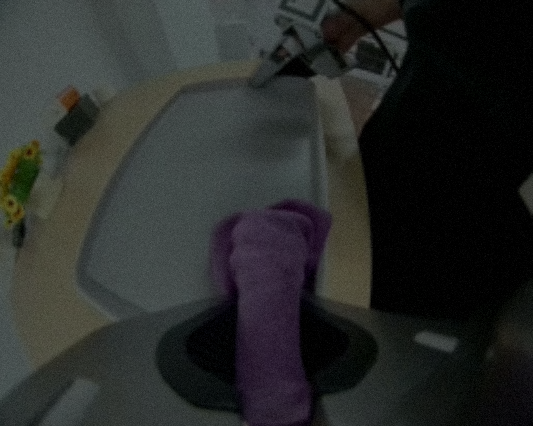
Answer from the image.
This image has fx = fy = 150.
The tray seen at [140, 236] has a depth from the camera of 5.4 inches.
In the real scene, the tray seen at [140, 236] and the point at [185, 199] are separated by 2.5 inches, point to point.
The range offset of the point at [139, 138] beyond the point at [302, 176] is 1.2 inches.
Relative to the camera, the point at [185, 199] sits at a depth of 6.0 inches.
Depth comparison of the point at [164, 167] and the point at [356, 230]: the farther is the point at [164, 167].
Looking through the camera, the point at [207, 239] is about 5.3 inches away.
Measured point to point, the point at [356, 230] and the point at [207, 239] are 5.8 inches apart.
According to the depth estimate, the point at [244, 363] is 2.7 inches from the camera.
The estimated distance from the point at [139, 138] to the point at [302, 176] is 9.7 inches.
